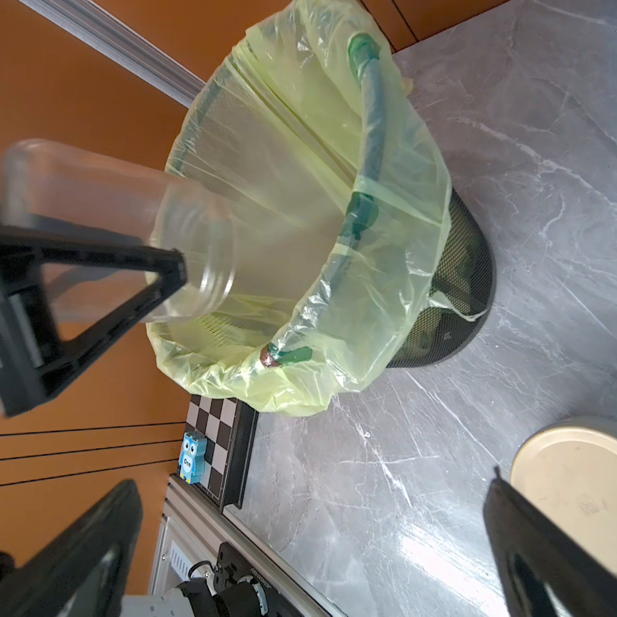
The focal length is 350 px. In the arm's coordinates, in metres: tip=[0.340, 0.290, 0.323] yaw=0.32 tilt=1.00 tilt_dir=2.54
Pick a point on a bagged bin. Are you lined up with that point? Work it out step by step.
Bagged bin: pixel (303, 138)
Where the gripper would land if it went straight down: (545, 435)
Gap right in the image ≈ -0.107 m
Gap up in the image ≈ 0.229 m
Image right, in the arm's axes = (cos(yaw), sin(yaw)) = (cos(0.32), sin(0.32)) = (0.949, 0.315)
Image up, in the arm's axes = (-sin(yaw), cos(yaw)) = (-0.315, 0.949)
Move = gap right × image right + gap up × image up = -0.107 × (0.949, 0.315) + 0.229 × (-0.315, 0.949) = (-0.174, 0.184) m
Goal = tip + move = (0.340, 0.290) + (-0.174, 0.184) = (0.166, 0.474) m
Length of the move = √((-0.174)² + 0.184²) = 0.253 m
Lined up (within 0.02 m)? 0.253 ≥ 0.02, so no
